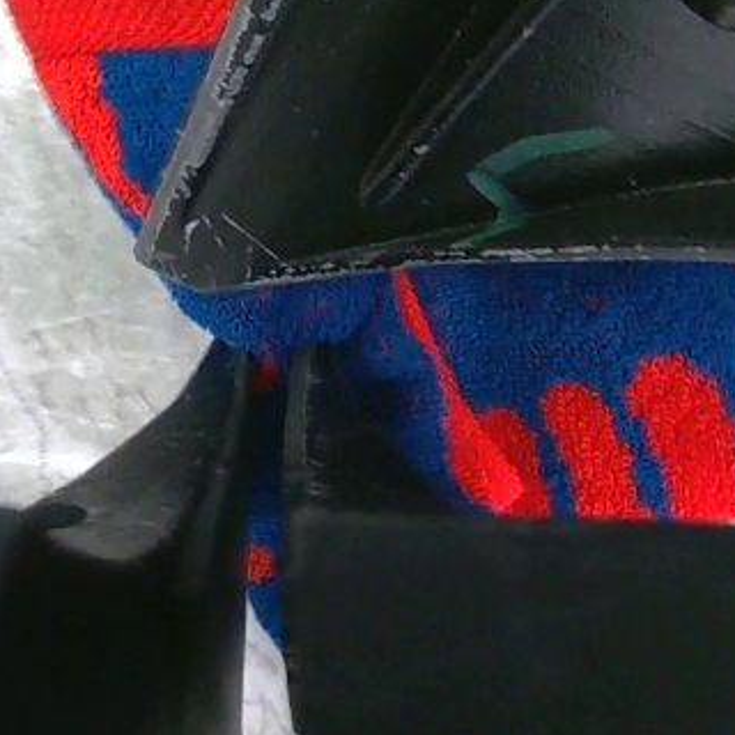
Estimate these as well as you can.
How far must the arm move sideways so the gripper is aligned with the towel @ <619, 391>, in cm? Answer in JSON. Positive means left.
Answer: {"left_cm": -5.7}
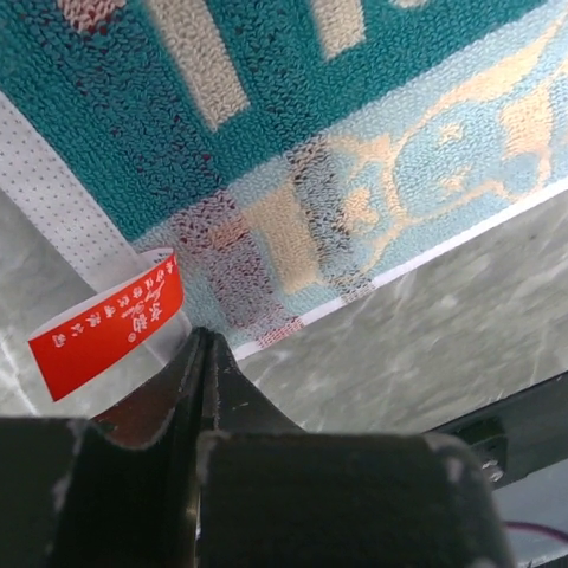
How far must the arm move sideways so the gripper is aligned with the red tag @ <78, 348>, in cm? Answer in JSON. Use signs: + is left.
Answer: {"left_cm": 2.4}
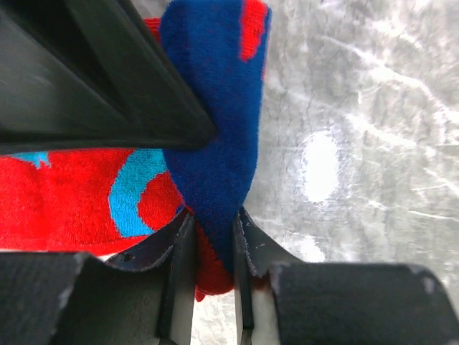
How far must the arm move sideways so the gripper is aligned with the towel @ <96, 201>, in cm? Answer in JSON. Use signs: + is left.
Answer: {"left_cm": 7.0}
